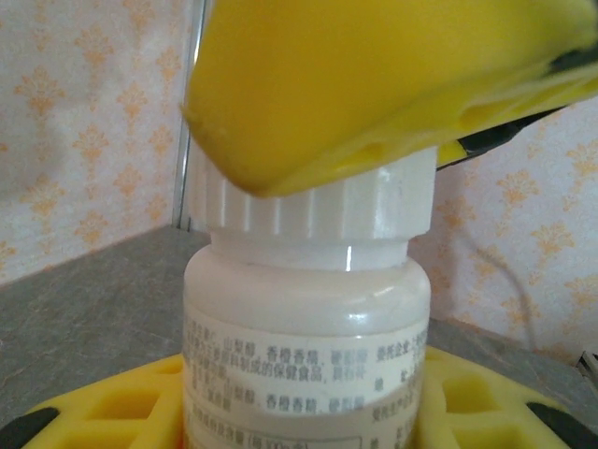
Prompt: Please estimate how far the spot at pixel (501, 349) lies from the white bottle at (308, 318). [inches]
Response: approx. 22.9 in

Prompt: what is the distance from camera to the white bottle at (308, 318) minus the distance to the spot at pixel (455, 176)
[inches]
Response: approx. -20.3 in

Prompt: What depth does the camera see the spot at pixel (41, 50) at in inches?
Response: approx. 16.0 in

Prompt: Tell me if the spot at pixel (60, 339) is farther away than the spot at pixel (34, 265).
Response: no

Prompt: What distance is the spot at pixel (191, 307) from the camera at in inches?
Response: approx. 2.4 in

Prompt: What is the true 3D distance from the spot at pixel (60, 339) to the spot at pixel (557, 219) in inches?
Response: approx. 26.0 in

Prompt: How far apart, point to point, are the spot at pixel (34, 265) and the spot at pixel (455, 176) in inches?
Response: approx. 23.9 in

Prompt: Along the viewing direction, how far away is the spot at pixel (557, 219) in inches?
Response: approx. 21.2 in

